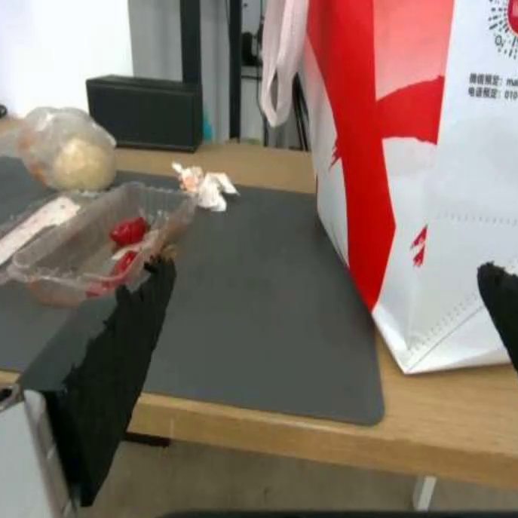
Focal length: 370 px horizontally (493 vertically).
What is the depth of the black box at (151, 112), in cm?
73.7
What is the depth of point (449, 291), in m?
0.273
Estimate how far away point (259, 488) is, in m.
1.080
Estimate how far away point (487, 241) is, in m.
0.263
